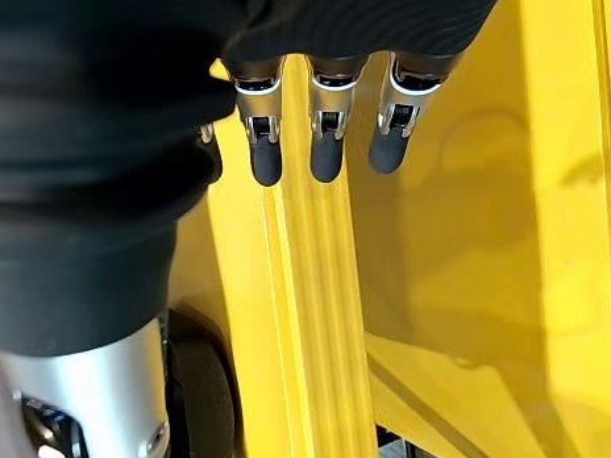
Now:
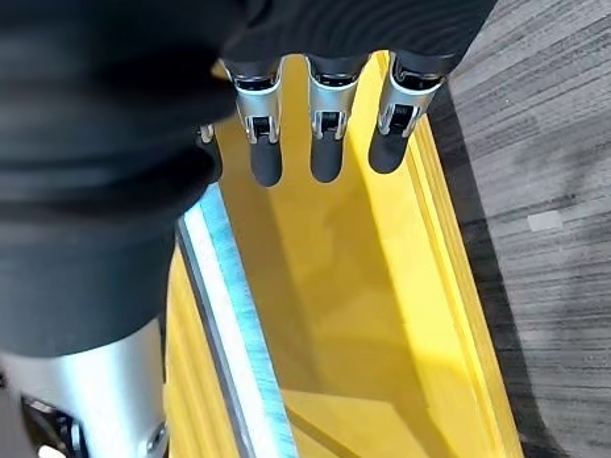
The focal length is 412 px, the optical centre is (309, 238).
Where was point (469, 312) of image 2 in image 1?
out of view
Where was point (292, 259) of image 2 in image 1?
[405, 194]
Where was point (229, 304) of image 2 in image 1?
hidden
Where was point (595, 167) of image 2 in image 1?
out of view
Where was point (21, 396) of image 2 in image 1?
on the gripper
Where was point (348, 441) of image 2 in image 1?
[432, 399]
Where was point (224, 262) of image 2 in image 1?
hidden
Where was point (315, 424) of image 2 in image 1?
[395, 374]
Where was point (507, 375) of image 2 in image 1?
out of view
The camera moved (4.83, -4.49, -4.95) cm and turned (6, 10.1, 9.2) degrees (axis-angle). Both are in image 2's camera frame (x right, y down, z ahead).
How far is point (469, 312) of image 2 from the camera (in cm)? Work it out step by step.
In image 1: out of view, so can't triangulate
Depth ≈ 44.2 cm
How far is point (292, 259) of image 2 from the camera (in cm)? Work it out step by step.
In image 1: (405, 194)
Lens distortion: small
Corrected for the turn = (405, 194) rotated by (-6, -10.1, -9.2) degrees = (326, 229)
Parallax in x = 326 - 292 = 34 px
Pixels from centre = 326 - 309 = 17 px
Depth = (focal length · move right - pixels from centre · move ahead) / parallax = (412 · 4.83 - 17 · (-4.95)) / 34 = (1989.96 - (-84.15)) / 34 = 2074.11 / 34 = 61.0 cm
